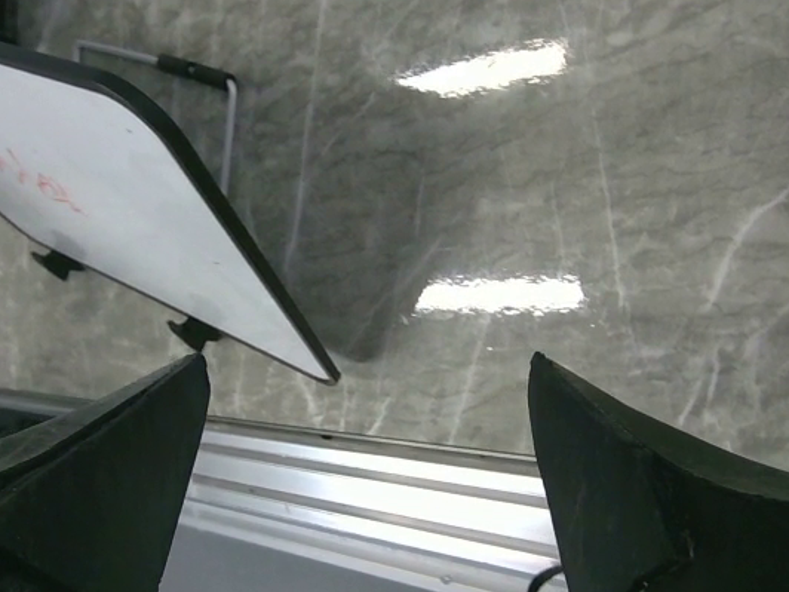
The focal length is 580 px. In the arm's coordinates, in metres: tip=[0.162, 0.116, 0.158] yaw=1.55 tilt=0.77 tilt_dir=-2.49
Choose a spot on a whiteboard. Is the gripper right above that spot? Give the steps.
Whiteboard: at (55, 141)
Spot straight below the gripper: (545, 254)
Offset right in the image ≈ -0.151 m
Offset up in the image ≈ 0.054 m
Image right, in the arm's axes = (cos(yaw), sin(yaw)) = (cos(1.55), sin(1.55)) = (0.021, 1.000)
Image up, in the arm's axes = (-sin(yaw), cos(yaw)) = (-1.000, 0.021)
Move = offset right × image right + offset up × image up = -0.151 × (0.021, 1.000) + 0.054 × (-1.000, 0.021) = (-0.057, -0.150) m
Goal = tip + move = (0.162, 0.116) + (-0.057, -0.150) = (0.105, -0.034) m
Distance to move = √((-0.057)² + (-0.150)²) = 0.160 m
Lined up (within 0.02 m)? 0.160 ≥ 0.02, so no
